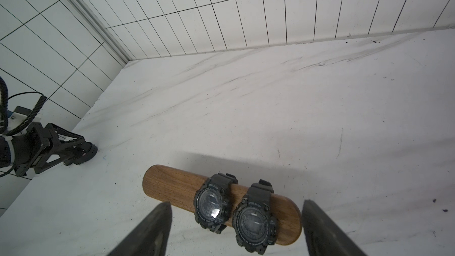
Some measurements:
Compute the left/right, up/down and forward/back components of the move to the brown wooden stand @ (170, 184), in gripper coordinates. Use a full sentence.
It's 105 mm to the left, 127 mm down and 133 mm forward in the gripper's frame.
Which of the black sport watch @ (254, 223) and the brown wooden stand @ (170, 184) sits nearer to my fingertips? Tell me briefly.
The black sport watch is the closer one.
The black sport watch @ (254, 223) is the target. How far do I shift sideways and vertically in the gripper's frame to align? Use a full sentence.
It's 21 mm to the right and 105 mm down in the gripper's frame.
